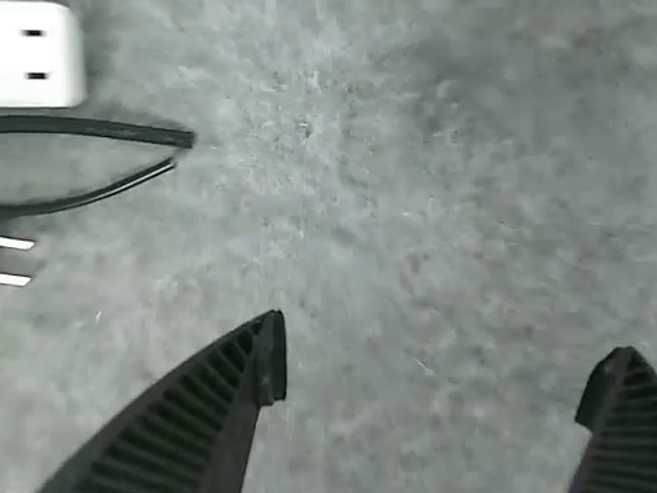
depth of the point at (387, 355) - 0.209 m.
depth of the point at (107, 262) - 0.201 m.
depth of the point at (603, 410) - 0.099 m.
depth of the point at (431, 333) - 0.208 m.
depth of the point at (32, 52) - 0.172 m.
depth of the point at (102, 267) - 0.201 m.
